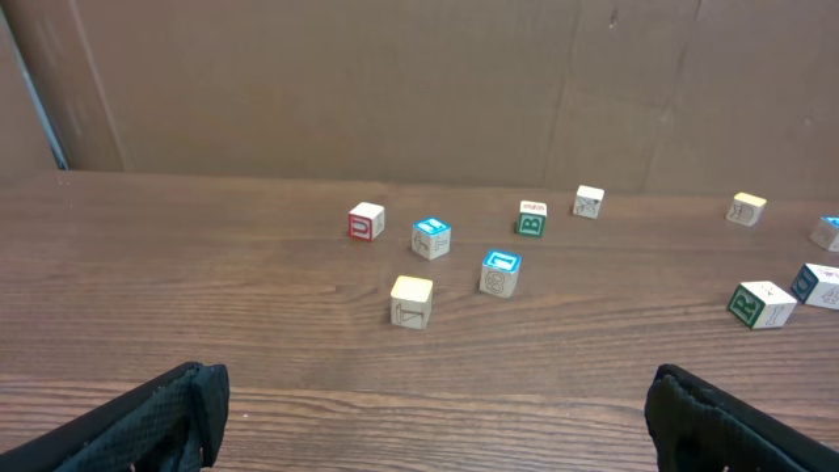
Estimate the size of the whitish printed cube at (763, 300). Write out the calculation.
Real size ~ 4.3 cm
Edge pixels: (747, 325), (774, 285)
Size in pixels = sqrt((774 - 747)**2 + (325 - 285)**2) = 48 px
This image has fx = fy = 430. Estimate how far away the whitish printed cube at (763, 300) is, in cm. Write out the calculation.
Depth = focal length * real size / size in pixels = 430 * 4.3 / 48 = 38.5 cm
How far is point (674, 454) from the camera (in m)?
0.09
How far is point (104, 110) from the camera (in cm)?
63.0
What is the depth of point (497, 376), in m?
0.31
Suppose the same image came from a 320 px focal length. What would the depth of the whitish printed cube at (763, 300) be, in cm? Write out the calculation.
Depth = focal length * real size / size in pixels = 320 * 4.3 / 48 = 28.7 cm
